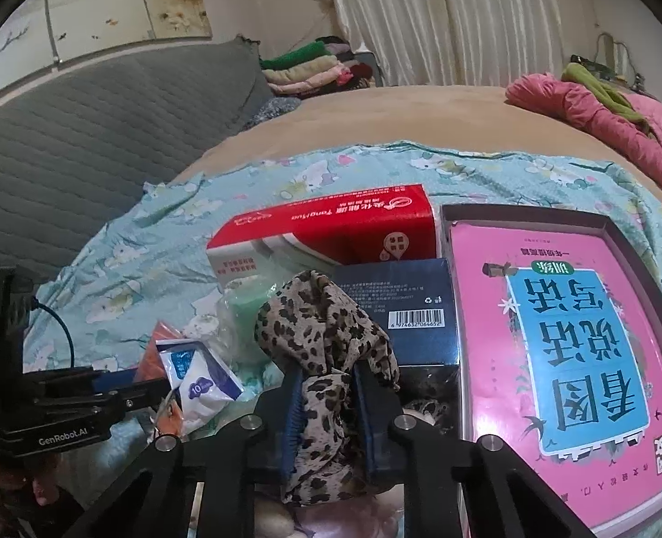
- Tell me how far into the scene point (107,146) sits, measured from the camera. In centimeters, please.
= 57.3
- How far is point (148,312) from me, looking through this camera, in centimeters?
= 29.7
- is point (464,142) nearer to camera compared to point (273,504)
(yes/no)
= No
